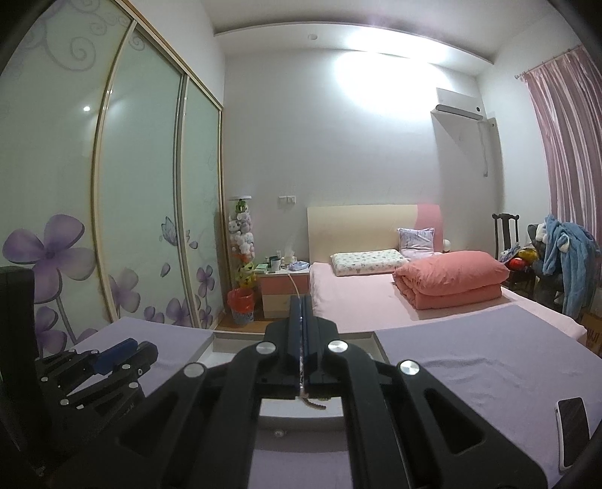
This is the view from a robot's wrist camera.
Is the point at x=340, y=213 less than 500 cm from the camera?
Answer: yes
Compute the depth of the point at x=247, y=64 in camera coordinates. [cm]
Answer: 209.6 cm
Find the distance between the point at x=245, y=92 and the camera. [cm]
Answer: 215.0 cm
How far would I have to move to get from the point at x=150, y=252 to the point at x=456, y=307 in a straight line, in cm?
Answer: 181.1 cm
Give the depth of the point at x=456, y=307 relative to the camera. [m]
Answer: 1.073 m
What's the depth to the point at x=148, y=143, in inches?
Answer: 42.4 in
